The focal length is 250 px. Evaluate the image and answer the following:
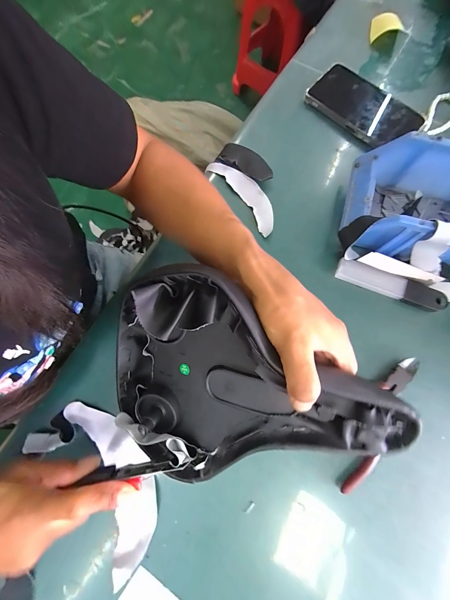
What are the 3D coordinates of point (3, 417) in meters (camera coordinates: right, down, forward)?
(-0.162, 0.085, 0.183)

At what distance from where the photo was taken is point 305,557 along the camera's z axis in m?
0.242

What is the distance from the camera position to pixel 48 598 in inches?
9.20

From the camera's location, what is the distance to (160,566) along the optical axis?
239mm

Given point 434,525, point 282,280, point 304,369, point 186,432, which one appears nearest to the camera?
point 304,369

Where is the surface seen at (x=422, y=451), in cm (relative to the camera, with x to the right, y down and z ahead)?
(20.9, 16.1, 26.6)

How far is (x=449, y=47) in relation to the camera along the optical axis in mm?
427

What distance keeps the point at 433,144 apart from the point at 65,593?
58.8cm

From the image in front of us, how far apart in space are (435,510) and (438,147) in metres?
0.385

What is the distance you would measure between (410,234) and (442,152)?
0.371 feet

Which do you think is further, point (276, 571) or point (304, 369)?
point (276, 571)

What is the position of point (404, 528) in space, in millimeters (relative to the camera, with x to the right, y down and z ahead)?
(180, 229, 251)

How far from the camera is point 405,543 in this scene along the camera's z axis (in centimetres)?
24.8

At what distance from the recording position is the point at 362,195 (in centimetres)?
29.7

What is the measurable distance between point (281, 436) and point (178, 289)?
0.459 ft

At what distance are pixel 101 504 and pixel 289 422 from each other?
0.497ft

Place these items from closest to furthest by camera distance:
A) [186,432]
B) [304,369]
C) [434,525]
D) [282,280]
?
[304,369] < [282,280] < [186,432] < [434,525]

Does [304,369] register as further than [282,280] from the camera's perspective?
No

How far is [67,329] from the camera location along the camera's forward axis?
21.0cm

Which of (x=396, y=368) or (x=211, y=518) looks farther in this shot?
(x=396, y=368)

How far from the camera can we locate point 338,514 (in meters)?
0.252

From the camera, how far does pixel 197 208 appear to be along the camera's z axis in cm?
22.7

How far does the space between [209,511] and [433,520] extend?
227 mm
